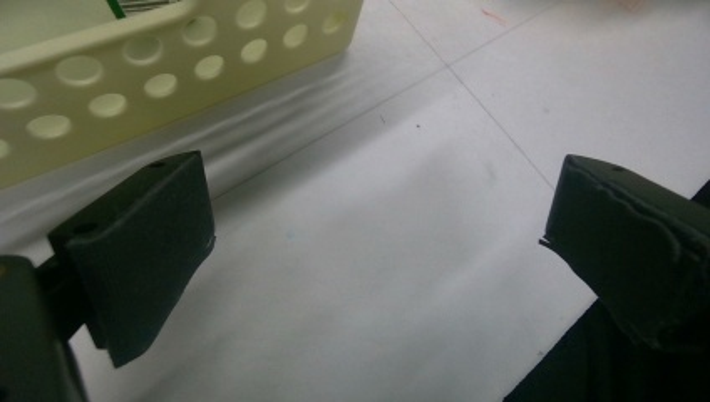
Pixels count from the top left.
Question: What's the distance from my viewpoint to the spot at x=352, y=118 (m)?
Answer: Roughly 0.142 metres.

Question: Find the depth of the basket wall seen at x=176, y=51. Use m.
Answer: Looks like 0.100 metres.

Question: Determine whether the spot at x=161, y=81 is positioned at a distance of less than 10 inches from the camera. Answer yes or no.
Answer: yes

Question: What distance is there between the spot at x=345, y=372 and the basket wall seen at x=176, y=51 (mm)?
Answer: My estimate is 106 millimetres.

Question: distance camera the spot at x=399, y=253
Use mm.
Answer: About 128 millimetres from the camera.

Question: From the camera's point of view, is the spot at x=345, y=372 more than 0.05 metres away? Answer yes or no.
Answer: yes

